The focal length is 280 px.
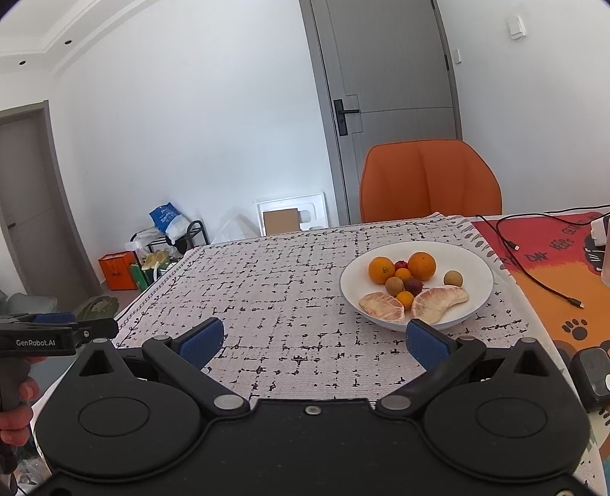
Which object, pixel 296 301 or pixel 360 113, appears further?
pixel 360 113

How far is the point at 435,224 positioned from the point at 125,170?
231.1 cm

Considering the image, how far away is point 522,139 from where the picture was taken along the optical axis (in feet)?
2.809

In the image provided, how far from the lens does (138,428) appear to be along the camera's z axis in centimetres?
4.1

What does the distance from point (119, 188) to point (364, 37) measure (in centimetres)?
217.5

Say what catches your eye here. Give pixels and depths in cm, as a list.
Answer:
- orange chair (431, 179): 82.6 cm
- shared plate (477, 267): 33.9 cm

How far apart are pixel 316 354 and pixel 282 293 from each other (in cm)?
14.7

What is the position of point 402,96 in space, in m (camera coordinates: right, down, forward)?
(0.544, -0.945, 1.471)

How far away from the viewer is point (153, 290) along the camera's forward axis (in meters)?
0.517

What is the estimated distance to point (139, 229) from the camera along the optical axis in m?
2.089

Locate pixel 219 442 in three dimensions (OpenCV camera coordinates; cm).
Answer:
(-1.8, 3.6, 4.3)

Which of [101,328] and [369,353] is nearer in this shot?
[101,328]

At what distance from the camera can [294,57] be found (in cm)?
145.1

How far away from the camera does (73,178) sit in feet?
6.205

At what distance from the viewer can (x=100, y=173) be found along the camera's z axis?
1914 mm

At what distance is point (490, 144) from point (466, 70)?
45.9 cm

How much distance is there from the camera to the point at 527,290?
319mm

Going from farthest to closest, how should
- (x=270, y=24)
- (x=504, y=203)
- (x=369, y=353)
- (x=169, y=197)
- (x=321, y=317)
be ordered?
(x=169, y=197), (x=270, y=24), (x=504, y=203), (x=321, y=317), (x=369, y=353)
